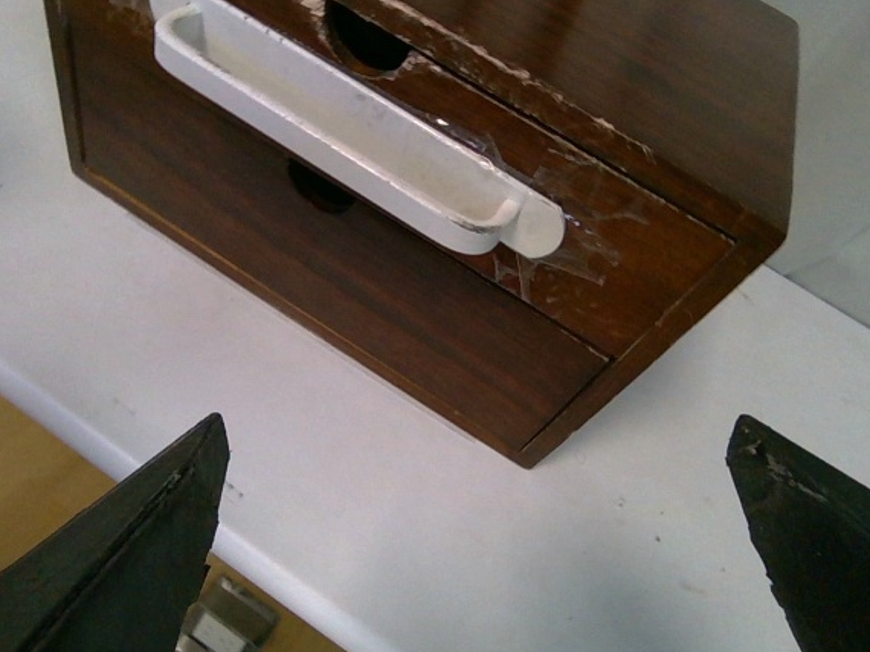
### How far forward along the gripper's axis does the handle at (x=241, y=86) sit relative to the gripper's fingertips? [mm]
172

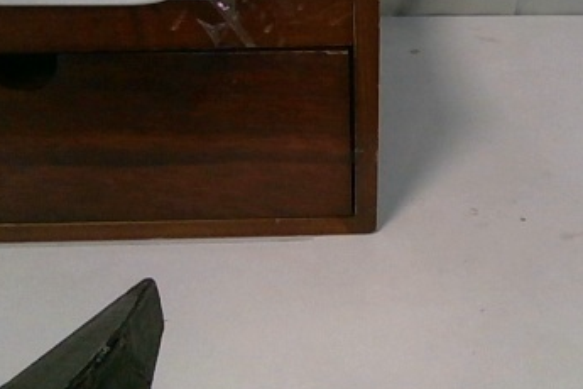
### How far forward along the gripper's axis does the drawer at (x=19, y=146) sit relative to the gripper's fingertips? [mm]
229

